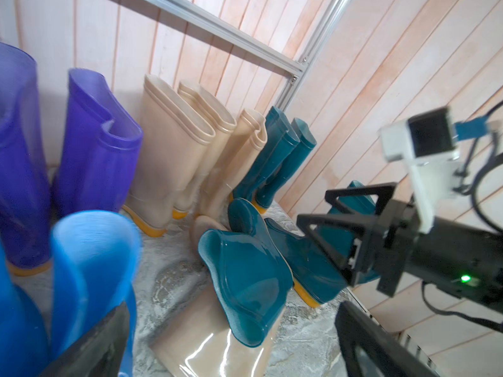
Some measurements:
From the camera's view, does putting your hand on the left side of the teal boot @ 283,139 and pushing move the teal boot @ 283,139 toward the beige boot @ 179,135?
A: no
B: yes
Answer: A
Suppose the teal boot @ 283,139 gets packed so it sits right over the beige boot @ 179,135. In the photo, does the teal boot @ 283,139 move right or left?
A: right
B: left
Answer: B
